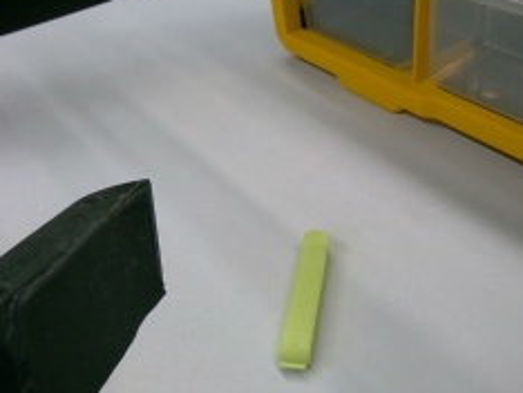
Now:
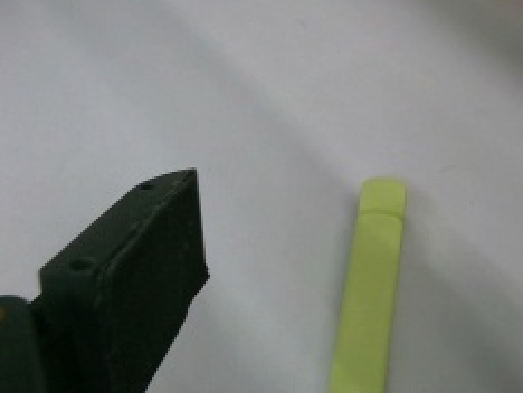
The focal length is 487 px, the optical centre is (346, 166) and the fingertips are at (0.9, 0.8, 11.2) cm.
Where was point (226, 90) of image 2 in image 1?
[221, 191]
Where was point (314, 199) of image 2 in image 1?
[276, 249]
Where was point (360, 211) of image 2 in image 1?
[302, 251]
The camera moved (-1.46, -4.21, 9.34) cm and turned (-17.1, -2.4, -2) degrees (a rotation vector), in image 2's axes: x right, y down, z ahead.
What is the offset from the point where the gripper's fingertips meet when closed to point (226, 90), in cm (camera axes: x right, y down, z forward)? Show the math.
Match in image 1: (221, 191)
Lens distortion: small
With the camera's turn undone = (221, 191) rotated by (17.1, 2.4, 2) degrees = (241, 39)
Shift in y = 39 - 90 = -51 px
Pixels from centre = 39 - 166 = -127 px
Depth = (focal length × move down - pixels from centre × move ahead) / shift = (487 × (-4.21) - (-127) × 9.34) / (-51) = (-2050.27 - (-1186.18)) / (-51) = -864.09 / (-51) = 16.9 cm
Right of the camera = (x - centre x) × depth / focal length = (226 - 346) × 16.9 / 487 = -4.2 cm
Down from the camera = (y - centre y) × depth / focal length = (90 - 166) × 16.9 / 487 = -2.6 cm
Offset = (right, down, depth) - fingertips = (-4.2, -2.6, 16.9) - (0.9, 0.8, 11.2) = (-5.1, -3.4, 5.7) cm
Between the fingers? no
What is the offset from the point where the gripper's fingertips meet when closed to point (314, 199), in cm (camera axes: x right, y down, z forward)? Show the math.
Match in image 1: (276, 249)
Lens distortion: small
With the camera's turn undone = (276, 249) rotated by (17.1, 2.4, 2) degrees = (297, 100)
Shift in y = 100 - 199 = -99 px
Pixels from centre = 100 - 166 = -66 px
Depth = (focal length × move down - pixels from centre × move ahead) / shift = (487 × (-4.21) - (-66) × 9.34) / (-99) = (-2050.27 - (-616.44)) / (-99) = -1433.83 / (-99) = 14.5 cm
Right of the camera = (x - centre x) × depth / focal length = (314 - 346) × 14.5 / 487 = -1.0 cm
Down from the camera = (y - centre y) × depth / focal length = (199 - 166) × 14.5 / 487 = 1.0 cm
Offset = (right, down, depth) - fingertips = (-1.0, 1.0, 14.5) - (0.9, 0.8, 11.2) = (-1.9, 0.2, 3.3) cm
Between the fingers? no
